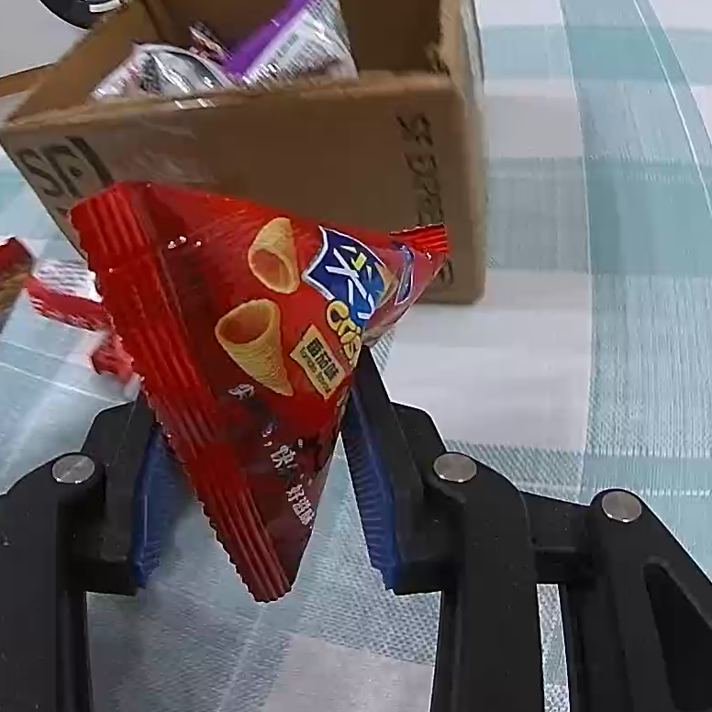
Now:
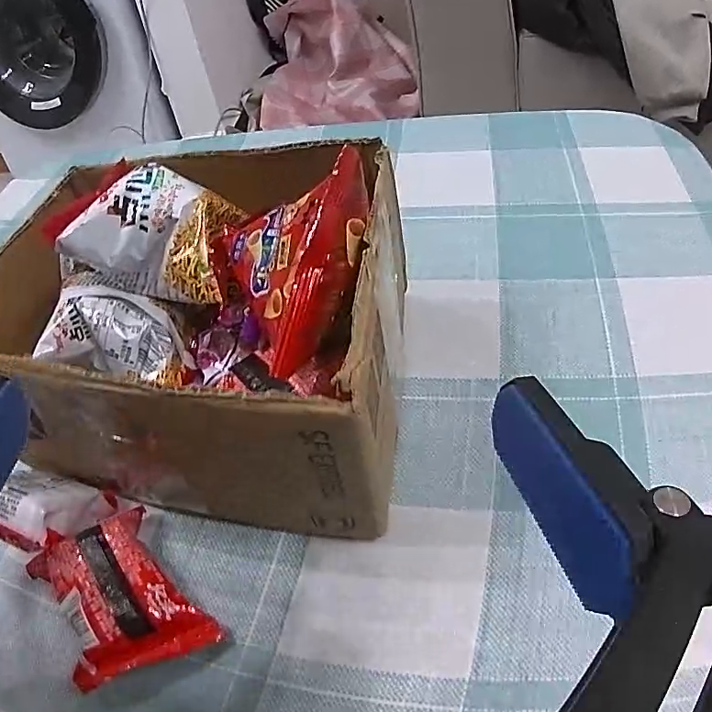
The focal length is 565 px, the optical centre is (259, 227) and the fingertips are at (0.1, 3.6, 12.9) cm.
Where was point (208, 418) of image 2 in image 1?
[298, 122]
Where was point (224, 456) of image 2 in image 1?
[313, 180]
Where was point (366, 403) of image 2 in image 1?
[464, 90]
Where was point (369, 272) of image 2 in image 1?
out of view
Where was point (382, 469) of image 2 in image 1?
[480, 204]
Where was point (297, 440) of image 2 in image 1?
[395, 135]
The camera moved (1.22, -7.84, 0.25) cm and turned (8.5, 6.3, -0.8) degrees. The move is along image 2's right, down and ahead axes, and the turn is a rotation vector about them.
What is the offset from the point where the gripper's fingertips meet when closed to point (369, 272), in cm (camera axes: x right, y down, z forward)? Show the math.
In image 1: out of view, so can't triangulate
Depth: about 21.7 cm
Right of the camera = (x - centre x) * depth / focal length = (369 - 259) * 21.7 / 565 = 4.2 cm
Down from the camera = (y - centre y) * depth / focal length = (272 - 227) * 21.7 / 565 = 1.7 cm
From the fingertips = (right, down, depth) - fingertips = (4.2, 1.7, 21.7) - (0.1, 3.6, 12.9) = (4.1, -1.9, 8.8) cm
Is that point where the fingertips would close? no
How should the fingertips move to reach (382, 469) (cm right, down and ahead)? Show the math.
In image 1: (480, 204)
Lens distortion: too large to triangulate
Depth: about 20.8 cm
Right of the camera: about 4.9 cm
Down from the camera: about 9.7 cm
From the fingertips = (right, down, depth) - fingertips = (4.9, 9.7, 20.8) - (0.1, 3.6, 12.9) = (4.8, 6.1, 7.9) cm
Is that point where the fingertips would close? no
